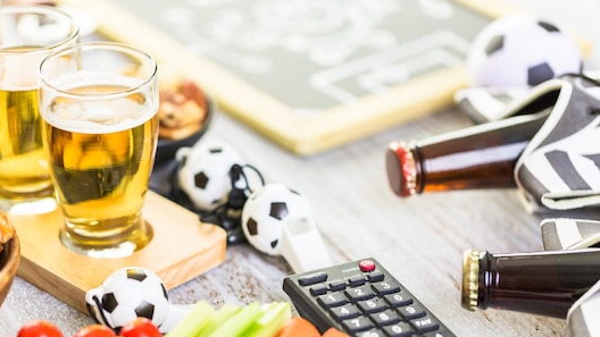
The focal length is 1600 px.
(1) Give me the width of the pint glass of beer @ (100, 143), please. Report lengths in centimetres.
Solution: 5.6 cm.
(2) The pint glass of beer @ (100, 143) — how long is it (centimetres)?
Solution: 11.0 cm.
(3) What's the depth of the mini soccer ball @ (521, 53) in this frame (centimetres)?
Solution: 95.5 cm.
